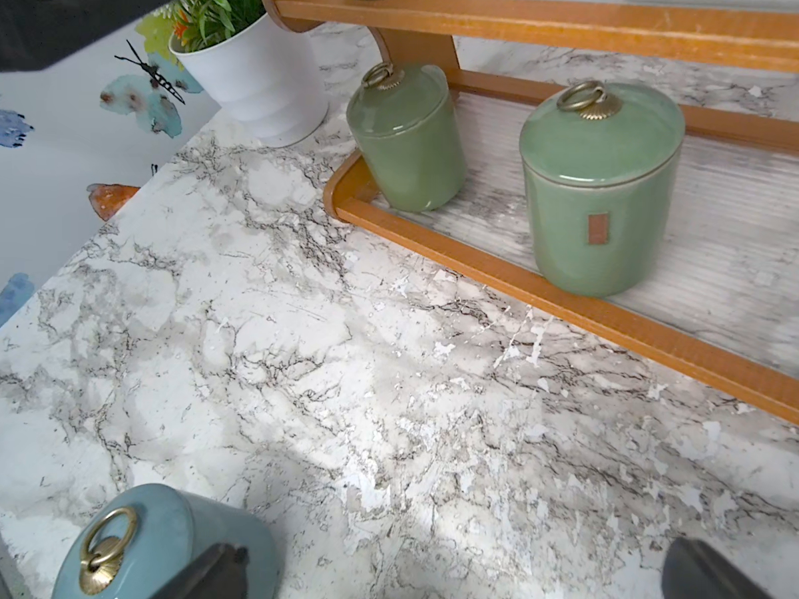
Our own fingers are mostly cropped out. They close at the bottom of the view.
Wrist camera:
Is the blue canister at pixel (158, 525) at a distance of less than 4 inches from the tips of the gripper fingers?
No
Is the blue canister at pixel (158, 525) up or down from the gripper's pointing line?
Down
